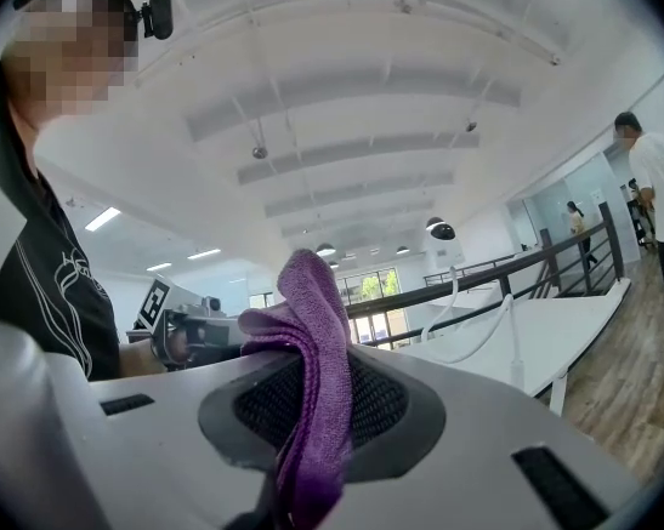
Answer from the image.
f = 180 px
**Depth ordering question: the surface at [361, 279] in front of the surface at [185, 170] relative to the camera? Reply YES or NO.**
NO

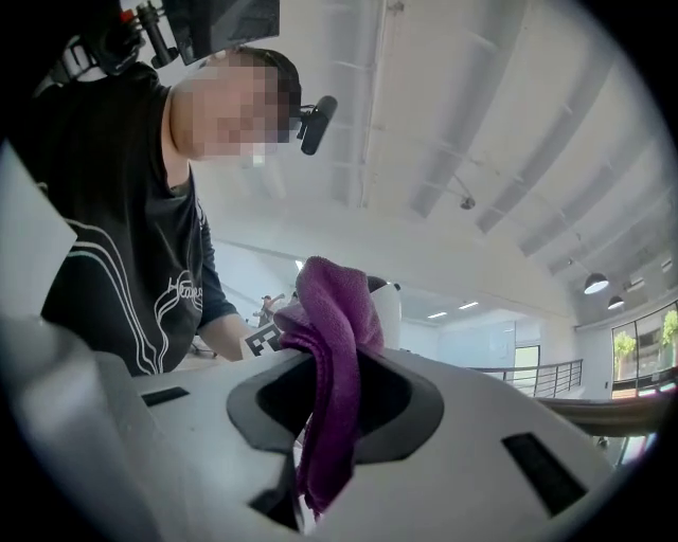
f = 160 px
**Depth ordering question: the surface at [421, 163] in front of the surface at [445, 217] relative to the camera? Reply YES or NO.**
YES

